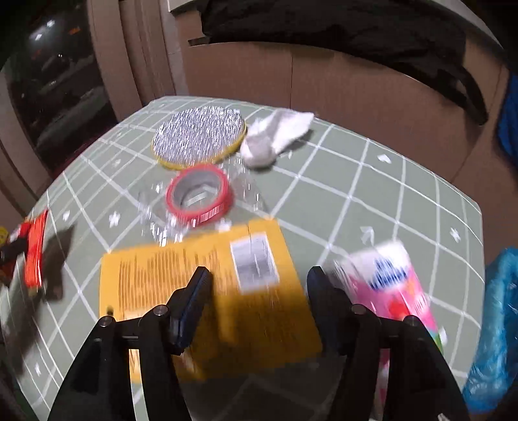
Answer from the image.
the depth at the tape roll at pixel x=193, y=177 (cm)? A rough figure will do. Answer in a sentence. The distance between the lens and the tape roll at pixel x=193, y=177 is 16 cm.
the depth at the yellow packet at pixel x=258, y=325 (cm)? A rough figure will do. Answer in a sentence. The distance between the lens and the yellow packet at pixel x=258, y=325 is 10 cm.
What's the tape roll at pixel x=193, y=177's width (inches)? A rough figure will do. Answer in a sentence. To grasp the tape roll at pixel x=193, y=177, the gripper must open about 2 in.
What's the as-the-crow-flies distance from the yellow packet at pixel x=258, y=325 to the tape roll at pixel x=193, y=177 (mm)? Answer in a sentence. The yellow packet at pixel x=258, y=325 and the tape roll at pixel x=193, y=177 sit about 128 mm from each other.
